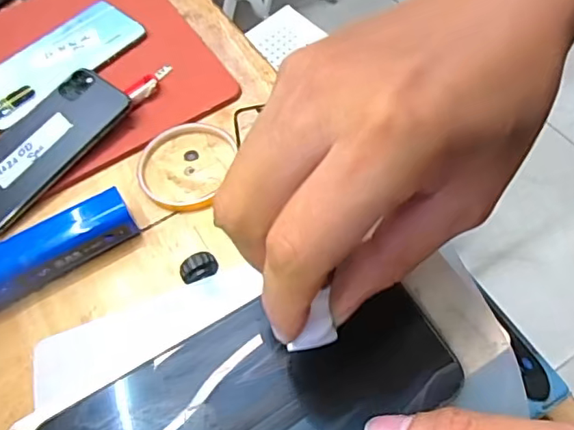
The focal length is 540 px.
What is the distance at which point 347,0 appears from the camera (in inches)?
62.37

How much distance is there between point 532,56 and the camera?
167 millimetres

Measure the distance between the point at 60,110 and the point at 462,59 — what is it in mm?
389

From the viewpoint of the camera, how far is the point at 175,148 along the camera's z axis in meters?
0.46

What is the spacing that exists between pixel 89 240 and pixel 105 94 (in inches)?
5.47

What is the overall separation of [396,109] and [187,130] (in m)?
0.34

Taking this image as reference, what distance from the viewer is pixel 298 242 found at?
0.498 feet

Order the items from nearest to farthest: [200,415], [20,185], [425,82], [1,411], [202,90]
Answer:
[425,82] → [200,415] → [1,411] → [20,185] → [202,90]

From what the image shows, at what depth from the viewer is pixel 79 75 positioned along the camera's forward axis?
0.47 m

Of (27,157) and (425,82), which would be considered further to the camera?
(27,157)

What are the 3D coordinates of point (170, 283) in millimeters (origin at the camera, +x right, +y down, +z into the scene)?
(-84, 49, 394)

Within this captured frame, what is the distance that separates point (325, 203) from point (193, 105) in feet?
1.15

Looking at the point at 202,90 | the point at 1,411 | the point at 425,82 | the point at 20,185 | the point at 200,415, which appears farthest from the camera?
the point at 202,90

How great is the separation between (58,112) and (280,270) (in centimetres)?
36.7

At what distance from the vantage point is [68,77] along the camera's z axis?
481mm

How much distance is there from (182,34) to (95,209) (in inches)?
8.77

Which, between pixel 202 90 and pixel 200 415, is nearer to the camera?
pixel 200 415

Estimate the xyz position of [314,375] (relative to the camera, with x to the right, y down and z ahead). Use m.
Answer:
(0.011, 0.063, 0.214)

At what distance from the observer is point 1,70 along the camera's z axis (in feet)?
1.60

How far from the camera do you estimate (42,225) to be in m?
0.39

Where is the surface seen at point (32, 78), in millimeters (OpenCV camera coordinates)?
(-226, -122, 484)

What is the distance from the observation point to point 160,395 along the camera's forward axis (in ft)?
0.70
